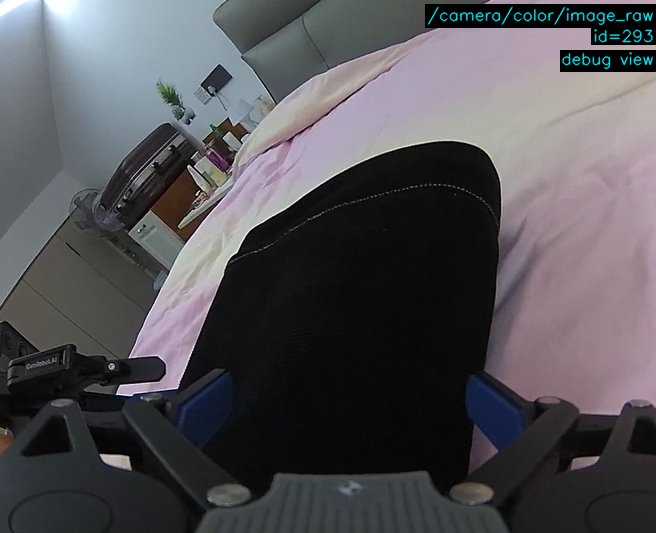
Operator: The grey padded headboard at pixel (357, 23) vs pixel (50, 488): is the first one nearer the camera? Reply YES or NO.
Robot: NO
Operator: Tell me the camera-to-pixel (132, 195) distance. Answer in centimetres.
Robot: 211.1 centimetres
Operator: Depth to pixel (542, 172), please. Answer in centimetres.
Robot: 31.5 centimetres
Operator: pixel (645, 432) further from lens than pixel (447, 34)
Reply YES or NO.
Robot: NO
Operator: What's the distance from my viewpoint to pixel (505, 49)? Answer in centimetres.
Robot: 49.9 centimetres
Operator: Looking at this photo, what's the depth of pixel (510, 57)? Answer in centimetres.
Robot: 47.9 centimetres
